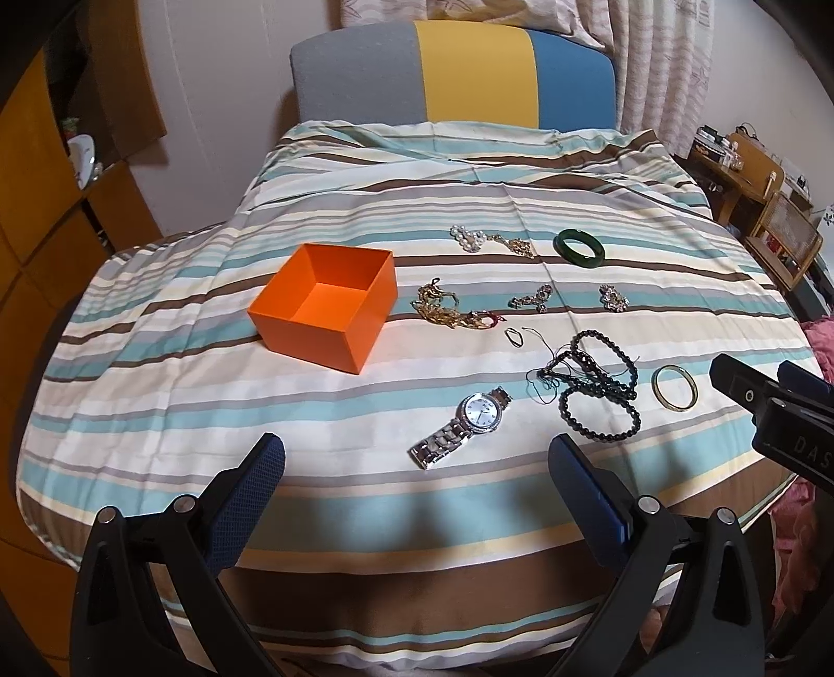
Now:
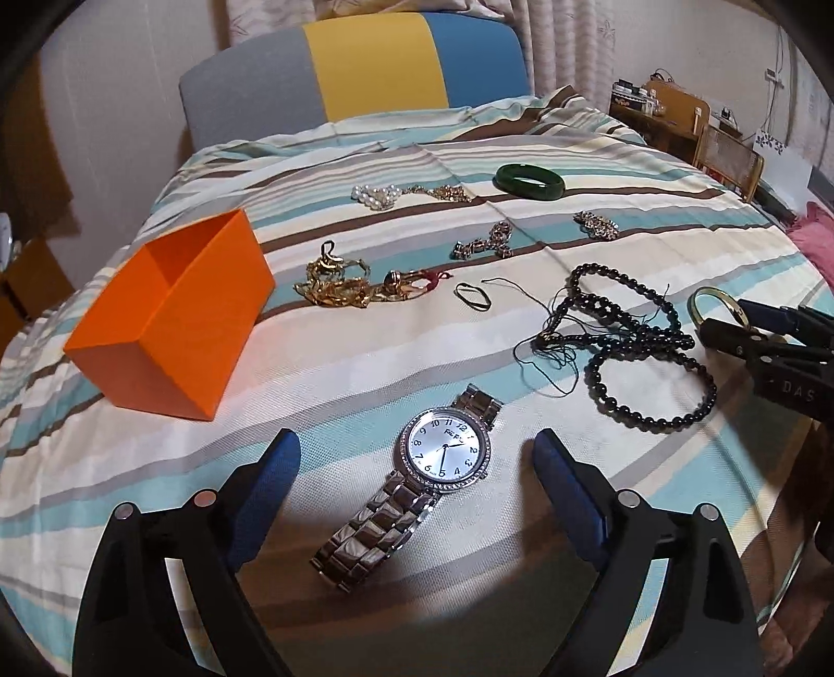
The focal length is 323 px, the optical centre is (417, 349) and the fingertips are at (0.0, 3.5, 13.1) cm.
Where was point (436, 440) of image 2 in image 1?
[478, 408]
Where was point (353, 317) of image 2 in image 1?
[445, 332]
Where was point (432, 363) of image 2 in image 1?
[484, 370]
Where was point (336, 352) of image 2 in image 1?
[434, 352]
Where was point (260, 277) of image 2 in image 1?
[393, 293]
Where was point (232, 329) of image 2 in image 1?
[375, 325]
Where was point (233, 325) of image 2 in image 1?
[376, 322]
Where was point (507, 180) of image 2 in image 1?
[562, 246]
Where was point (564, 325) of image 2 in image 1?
[559, 366]
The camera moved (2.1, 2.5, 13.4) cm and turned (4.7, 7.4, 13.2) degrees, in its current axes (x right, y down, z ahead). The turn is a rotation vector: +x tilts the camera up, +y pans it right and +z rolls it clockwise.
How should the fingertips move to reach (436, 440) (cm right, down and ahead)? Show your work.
Match in image 1: (478, 408)
Lens distortion: small
Corrected for the turn = (478, 408) rotated by (-4.7, -7.4, -13.2) degrees = (451, 423)
Parallax in y = 423 − 440 = -17 px
Pixels from centre = 423 − 349 = 74 px
Depth = (focal length × move down − pixels from centre × move ahead) / parallax = (323 × 2.5 − 74 × 13.4) / (-17) = (807.5 − 991.6) / (-17) = -184.1 / (-17) = 10.8 cm
Right of the camera = (x − centre x) × depth / focal length = (436 − 417) × 10.8 / 323 = 0.6 cm
Down from the camera = (y − centre y) × depth / focal length = (440 − 349) × 10.8 / 323 = 3.0 cm
From the fingertips = (right, down, depth) − fingertips = (0.6, 3.0, 10.8) − (0.0, 3.5, 13.1) = (0.6, -0.5, -2.3) cm
Between the fingers? yes
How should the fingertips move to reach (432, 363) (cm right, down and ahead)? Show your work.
Match in image 1: (484, 370)
Lens distortion: small
Corrected for the turn = (484, 370) rotated by (-4.7, -7.4, -13.2) degrees = (448, 385)
Parallax in y = 385 − 363 = 22 px
Pixels from centre = 385 − 349 = 36 px
Depth = (focal length × move down − pixels from centre × move ahead) / parallax = (323 × 2.5 − 36 × 13.4) / 22 = (807.5 − 482.4) / 22 = 325.1 / 22 = 14.8 cm
Right of the camera = (x − centre x) × depth / focal length = (432 − 417) × 14.8 / 323 = 0.7 cm
Down from the camera = (y − centre y) × depth / focal length = (363 − 349) × 14.8 / 323 = 0.6 cm
From the fingertips = (right, down, depth) − fingertips = (0.7, 0.6, 14.8) − (0.0, 3.5, 13.1) = (0.7, -2.9, 1.7) cm
Between the fingers? no
